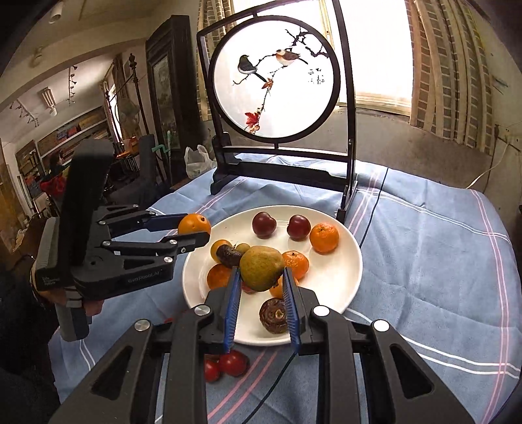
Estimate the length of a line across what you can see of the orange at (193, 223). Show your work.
Physical size ≈ 3.6 cm
Edge pixels: (178, 223), (210, 224)
Size in pixels = √((210 − 178)² + (224 − 223)²) = 32 px
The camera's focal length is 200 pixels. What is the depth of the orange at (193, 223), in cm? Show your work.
Depth = focal length × physical size ÷ size in pixels = 200 × 3.6 ÷ 32 = 22.5 cm
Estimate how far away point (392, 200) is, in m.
0.390
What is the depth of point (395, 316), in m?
0.192
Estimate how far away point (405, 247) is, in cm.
28.1
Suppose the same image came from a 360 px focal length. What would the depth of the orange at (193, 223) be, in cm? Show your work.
Depth = focal length × physical size ÷ size in pixels = 360 × 3.6 ÷ 32 = 40.5 cm
